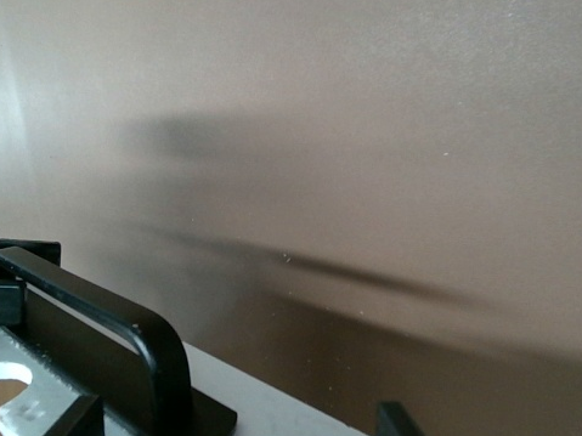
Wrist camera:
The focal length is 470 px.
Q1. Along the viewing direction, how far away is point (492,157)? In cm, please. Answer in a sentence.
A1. The camera is 20.6 centimeters from point (492,157).

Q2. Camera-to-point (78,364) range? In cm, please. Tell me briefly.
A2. Looks like 19.1 centimeters.

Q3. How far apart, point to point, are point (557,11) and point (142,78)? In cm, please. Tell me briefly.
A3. Roughly 29.2 centimeters.

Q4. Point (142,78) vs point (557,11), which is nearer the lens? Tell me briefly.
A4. Looks like point (557,11).

